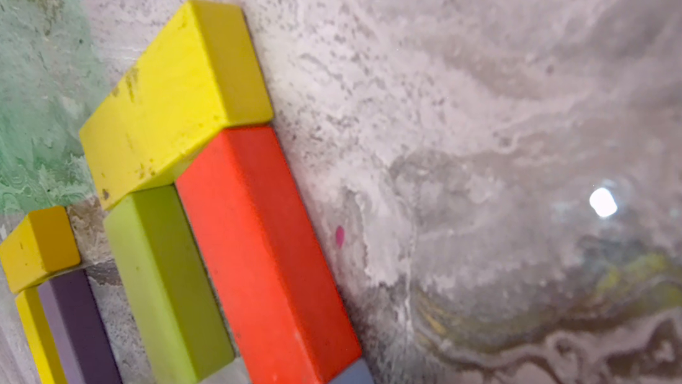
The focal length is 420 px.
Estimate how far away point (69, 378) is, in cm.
21.7
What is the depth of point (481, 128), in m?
0.08
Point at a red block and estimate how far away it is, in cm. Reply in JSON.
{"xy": [241, 197], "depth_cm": 9.7}
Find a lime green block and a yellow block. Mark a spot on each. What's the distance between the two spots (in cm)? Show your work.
Lime green block: pixel (158, 259), depth ≈ 13.4 cm
Yellow block: pixel (38, 251), depth ≈ 20.5 cm
Gap in the image plane ≈ 10.1 cm
Depth gap = 20.5 − 13.4 = 7.1 cm
Straight-line distance = √(gap in the image plane² + depth gap²) = √(10.1² + 7.1²) = 12.3 cm
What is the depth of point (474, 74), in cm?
7.5
